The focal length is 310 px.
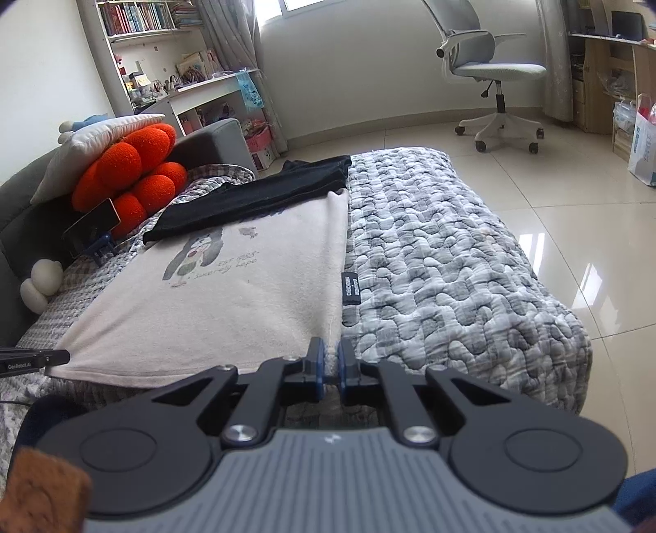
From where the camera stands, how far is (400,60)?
1712mm

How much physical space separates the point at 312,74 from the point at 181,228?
196.4 cm

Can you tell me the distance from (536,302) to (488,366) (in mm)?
79

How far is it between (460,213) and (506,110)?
2.14 m

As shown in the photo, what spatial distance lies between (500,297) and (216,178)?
31.74 inches

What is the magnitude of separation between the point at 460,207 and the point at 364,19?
6.772 ft

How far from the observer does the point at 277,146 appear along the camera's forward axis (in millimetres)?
2175

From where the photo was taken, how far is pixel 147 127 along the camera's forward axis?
0.67 m

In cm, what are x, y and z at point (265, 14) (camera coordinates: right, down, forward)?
(-46.5, -188.8, 159.4)

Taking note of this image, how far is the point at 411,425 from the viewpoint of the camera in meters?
0.06

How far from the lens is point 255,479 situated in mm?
43

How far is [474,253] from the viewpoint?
0.26 meters

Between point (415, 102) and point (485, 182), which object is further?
point (415, 102)

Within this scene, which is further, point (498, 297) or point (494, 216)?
point (494, 216)

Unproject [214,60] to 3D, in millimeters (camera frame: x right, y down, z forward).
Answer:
(-829, -1532, 1694)

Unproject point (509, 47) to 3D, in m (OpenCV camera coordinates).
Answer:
(1.207, -1.512, 1.353)

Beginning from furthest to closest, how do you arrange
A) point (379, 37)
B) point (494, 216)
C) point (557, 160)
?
point (379, 37) > point (557, 160) > point (494, 216)

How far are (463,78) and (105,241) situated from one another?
5.594ft

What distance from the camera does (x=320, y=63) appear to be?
1817mm

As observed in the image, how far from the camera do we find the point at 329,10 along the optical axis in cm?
153.6

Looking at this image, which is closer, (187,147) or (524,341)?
(524,341)

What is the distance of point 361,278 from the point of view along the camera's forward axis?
0.28 m

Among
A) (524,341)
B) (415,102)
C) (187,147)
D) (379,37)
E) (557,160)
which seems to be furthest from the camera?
(415,102)
